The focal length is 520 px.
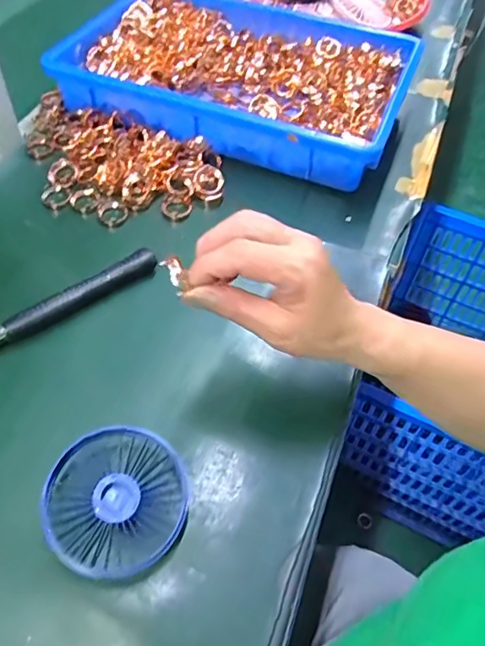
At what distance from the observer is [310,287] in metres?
0.300

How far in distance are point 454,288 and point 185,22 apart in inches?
30.58

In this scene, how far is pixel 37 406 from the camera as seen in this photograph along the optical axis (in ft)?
1.279

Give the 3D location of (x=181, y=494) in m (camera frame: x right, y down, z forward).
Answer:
(-0.040, 0.111, 0.345)

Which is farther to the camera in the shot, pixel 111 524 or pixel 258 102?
pixel 258 102

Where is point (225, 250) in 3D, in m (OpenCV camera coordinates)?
(-0.010, -0.042, 0.299)

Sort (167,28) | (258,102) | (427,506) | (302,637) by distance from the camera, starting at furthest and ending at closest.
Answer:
(427,506) > (167,28) > (258,102) > (302,637)

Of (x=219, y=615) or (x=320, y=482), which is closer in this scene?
(x=219, y=615)

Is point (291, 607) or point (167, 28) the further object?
point (167, 28)

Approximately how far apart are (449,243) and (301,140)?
66.3 centimetres

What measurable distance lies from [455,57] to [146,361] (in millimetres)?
598

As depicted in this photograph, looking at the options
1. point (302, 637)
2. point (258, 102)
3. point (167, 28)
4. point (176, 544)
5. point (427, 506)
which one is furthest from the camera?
point (427, 506)

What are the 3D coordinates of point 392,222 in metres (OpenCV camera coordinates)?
(0.147, -0.099, 0.517)

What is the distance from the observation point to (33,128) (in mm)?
550

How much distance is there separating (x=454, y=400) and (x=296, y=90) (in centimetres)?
40.8

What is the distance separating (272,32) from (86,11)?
114.7 centimetres

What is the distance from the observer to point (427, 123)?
61.8cm

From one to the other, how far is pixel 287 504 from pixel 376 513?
77.5cm

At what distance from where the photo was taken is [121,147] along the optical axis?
0.519 metres

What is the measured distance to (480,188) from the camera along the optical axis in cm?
158.3

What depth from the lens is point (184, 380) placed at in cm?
40.8

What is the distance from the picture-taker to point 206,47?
614 millimetres

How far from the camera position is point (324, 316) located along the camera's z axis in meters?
0.312
